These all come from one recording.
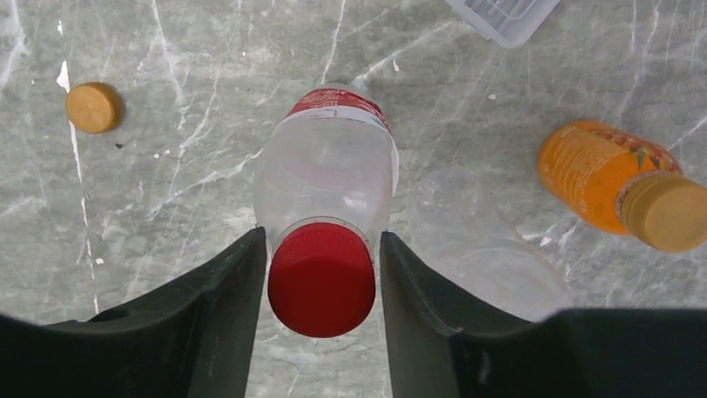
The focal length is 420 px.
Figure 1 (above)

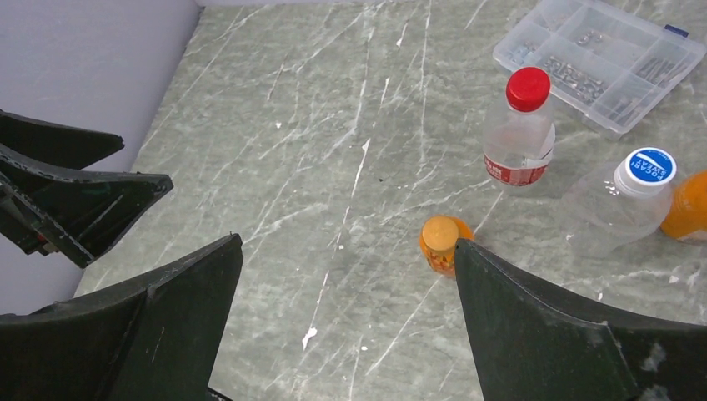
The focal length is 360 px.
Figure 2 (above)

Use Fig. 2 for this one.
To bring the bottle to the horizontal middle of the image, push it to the left.
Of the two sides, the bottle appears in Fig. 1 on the right.
